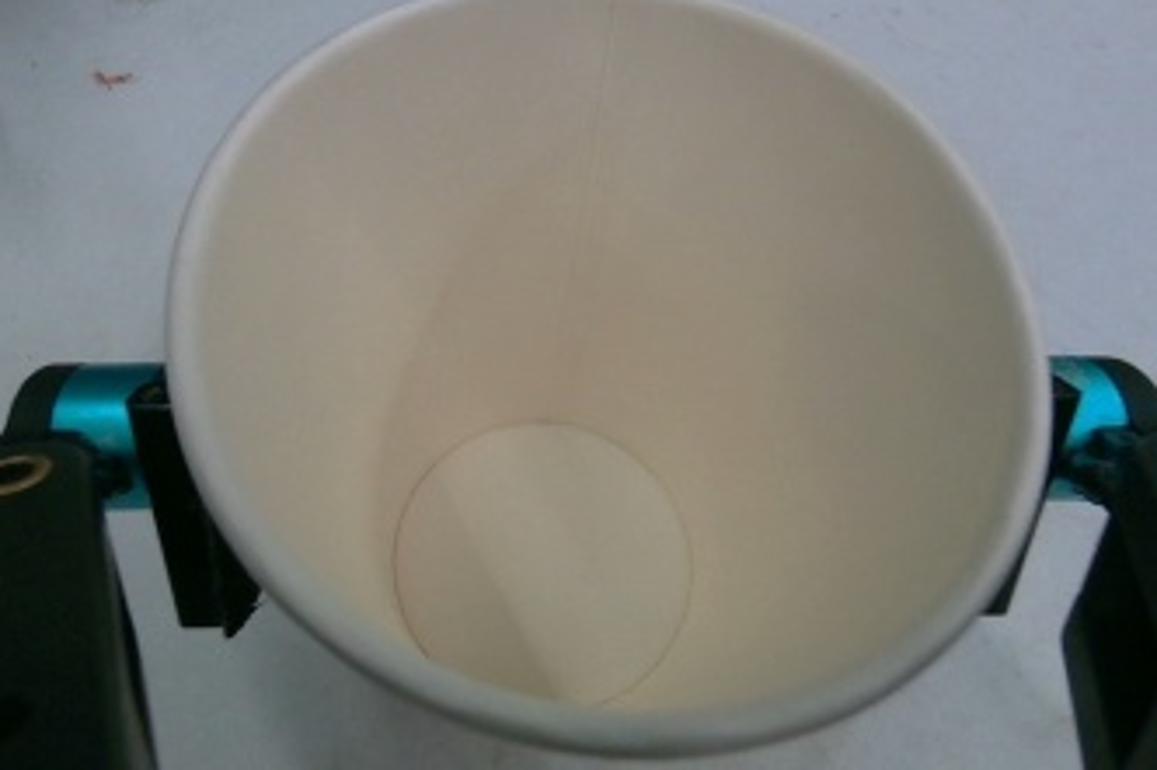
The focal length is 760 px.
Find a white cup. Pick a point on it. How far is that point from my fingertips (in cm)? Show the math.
Where the fingertips would meet: pixel (564, 395), depth ≈ 11.2 cm
White cup: pixel (611, 381), depth ≈ 12.1 cm
Ahead = object depth − fingertip depth = 12.1 − 11.2 = 0.9 cm
Right of the fingertips ≈ 0.8 cm
Down from the fingertips ≈ -0.2 cm
Distance = √(ahead² + right² + down²) = √(0.9² + 0.8² + (-0.2)²) = 1.2 cm
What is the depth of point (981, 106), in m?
0.217
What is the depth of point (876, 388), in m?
0.081
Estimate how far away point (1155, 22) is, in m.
0.241
